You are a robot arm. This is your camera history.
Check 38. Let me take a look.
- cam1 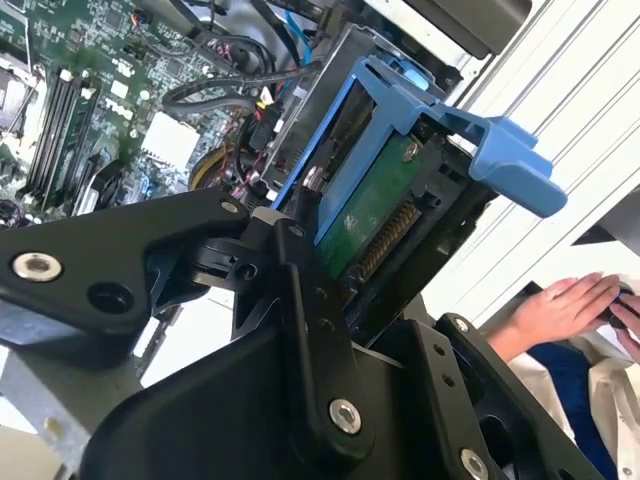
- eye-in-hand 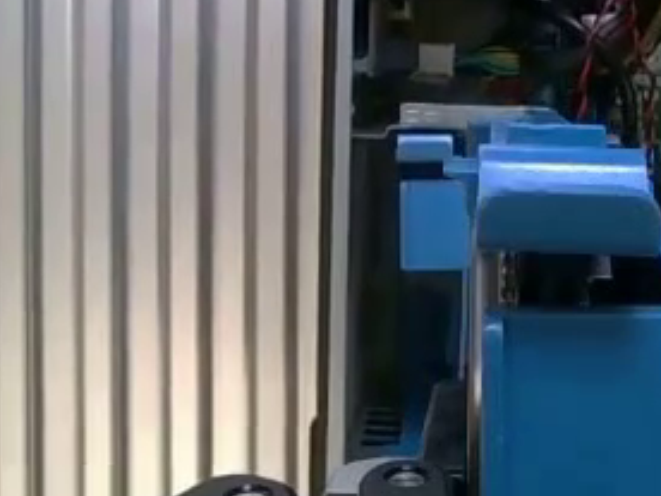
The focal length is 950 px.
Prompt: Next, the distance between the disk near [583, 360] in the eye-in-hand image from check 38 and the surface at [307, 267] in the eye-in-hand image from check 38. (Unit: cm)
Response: 34.9

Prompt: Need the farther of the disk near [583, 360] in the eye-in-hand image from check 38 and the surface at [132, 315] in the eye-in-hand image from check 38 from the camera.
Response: surface at [132, 315] in the eye-in-hand image from check 38

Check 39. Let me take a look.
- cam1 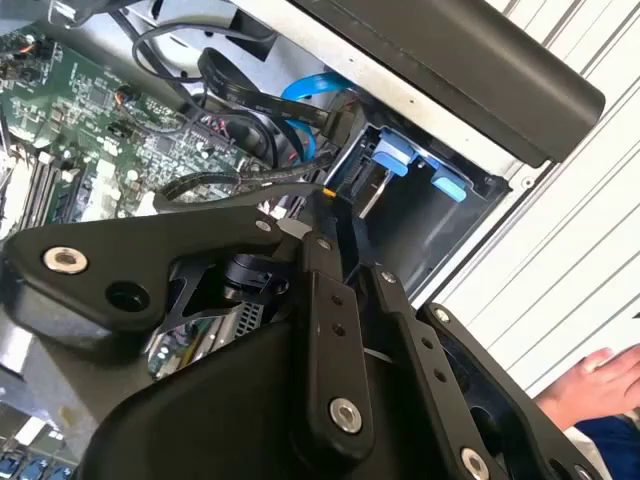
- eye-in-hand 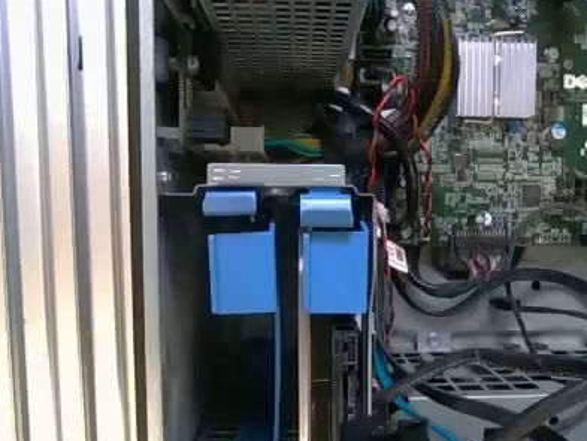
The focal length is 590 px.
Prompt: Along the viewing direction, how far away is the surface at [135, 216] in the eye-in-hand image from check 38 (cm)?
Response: 45.2

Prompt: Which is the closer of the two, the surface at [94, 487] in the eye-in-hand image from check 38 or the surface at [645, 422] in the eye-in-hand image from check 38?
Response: surface at [645, 422] in the eye-in-hand image from check 38

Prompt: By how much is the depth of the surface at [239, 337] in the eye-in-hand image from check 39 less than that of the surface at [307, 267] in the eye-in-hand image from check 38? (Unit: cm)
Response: 10.1

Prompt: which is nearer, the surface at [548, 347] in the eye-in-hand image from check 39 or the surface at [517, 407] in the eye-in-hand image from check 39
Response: surface at [517, 407] in the eye-in-hand image from check 39

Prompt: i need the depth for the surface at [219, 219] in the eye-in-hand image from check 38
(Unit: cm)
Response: 44.9

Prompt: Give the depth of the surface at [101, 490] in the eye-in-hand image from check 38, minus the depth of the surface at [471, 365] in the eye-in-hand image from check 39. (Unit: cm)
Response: 17.3

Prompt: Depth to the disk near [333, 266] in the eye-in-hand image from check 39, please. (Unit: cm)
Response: 18.9

